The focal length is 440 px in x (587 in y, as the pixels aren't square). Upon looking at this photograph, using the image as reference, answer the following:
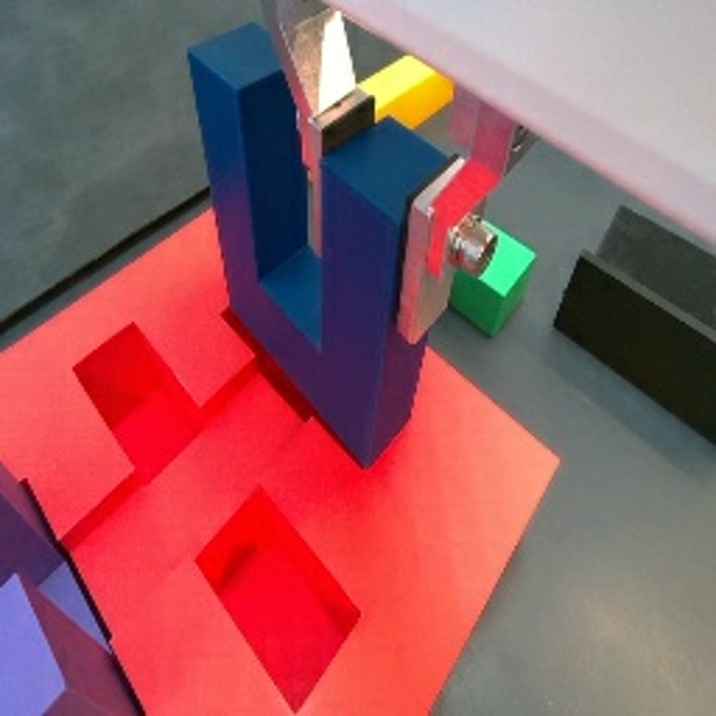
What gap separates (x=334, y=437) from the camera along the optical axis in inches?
8.03

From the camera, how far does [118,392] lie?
244mm

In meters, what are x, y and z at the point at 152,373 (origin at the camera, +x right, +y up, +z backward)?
(-0.115, -0.005, -0.255)

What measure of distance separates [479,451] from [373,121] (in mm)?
116

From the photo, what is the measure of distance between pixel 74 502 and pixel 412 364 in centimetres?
14.7

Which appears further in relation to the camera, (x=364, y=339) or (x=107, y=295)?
(x=107, y=295)

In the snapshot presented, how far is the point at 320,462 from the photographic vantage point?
0.193 metres

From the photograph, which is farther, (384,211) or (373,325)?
(373,325)

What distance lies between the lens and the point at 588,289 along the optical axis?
0.915 feet

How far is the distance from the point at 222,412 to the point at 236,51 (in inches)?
4.74

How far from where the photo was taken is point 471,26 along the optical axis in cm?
7.1

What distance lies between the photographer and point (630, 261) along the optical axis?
32.0 cm

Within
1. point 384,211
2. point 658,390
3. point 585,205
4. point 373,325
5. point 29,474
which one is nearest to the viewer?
point 384,211

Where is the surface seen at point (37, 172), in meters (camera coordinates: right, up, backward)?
(-0.221, 0.101, -0.308)

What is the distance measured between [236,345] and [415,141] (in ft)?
0.415

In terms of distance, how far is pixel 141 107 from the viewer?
34.7cm

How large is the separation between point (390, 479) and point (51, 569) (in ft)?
0.463

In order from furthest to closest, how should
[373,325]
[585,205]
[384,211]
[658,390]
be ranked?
1. [585,205]
2. [658,390]
3. [373,325]
4. [384,211]

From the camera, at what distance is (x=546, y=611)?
214 millimetres

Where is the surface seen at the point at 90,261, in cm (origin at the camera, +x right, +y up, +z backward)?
(-19.4, 5.6, -32.6)

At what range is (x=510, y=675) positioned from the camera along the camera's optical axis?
0.200 metres

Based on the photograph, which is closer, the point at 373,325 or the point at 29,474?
the point at 373,325

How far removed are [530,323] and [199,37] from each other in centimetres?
32.5
